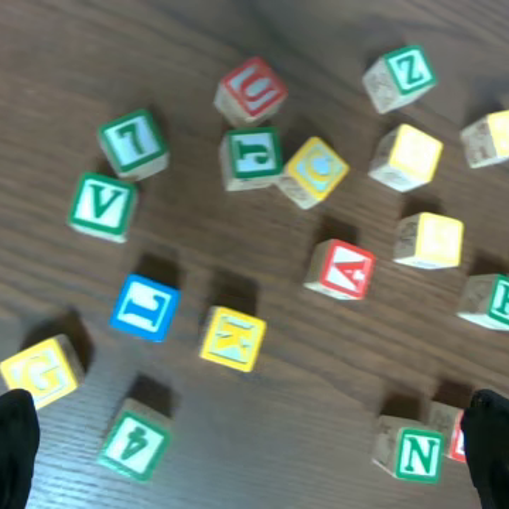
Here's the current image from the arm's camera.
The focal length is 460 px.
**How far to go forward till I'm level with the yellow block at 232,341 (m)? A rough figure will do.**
0.14

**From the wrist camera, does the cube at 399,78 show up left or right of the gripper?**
right

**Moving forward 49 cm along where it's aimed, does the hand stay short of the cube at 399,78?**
No

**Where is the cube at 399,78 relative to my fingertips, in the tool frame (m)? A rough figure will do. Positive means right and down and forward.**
[0.10, -0.04, 0.25]

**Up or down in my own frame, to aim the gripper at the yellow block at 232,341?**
down

